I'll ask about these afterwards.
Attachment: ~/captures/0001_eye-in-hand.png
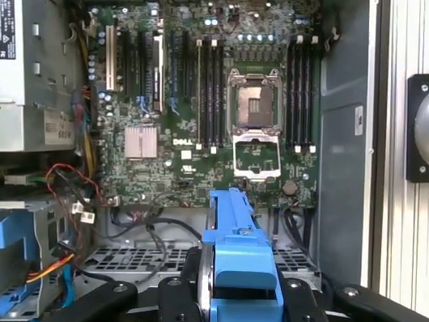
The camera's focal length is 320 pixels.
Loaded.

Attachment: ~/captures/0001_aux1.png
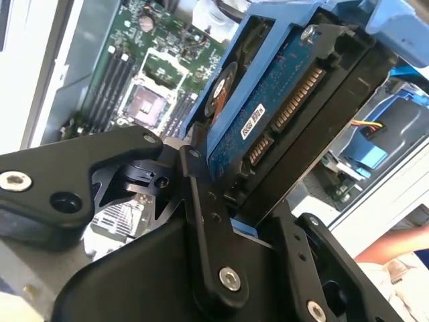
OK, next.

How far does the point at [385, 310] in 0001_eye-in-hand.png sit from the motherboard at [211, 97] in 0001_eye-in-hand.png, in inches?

About 14.8 in.

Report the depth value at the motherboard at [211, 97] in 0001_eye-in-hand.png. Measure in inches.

About 17.3 in.

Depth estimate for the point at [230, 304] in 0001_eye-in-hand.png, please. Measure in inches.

About 3.6 in.

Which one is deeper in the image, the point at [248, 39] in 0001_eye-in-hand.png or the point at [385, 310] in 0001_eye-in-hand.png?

The point at [248, 39] in 0001_eye-in-hand.png.

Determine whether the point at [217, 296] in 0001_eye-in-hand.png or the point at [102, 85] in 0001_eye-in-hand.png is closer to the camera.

The point at [217, 296] in 0001_eye-in-hand.png.

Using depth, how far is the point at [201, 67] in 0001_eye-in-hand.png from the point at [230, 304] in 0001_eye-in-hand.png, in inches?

About 15.1 in.

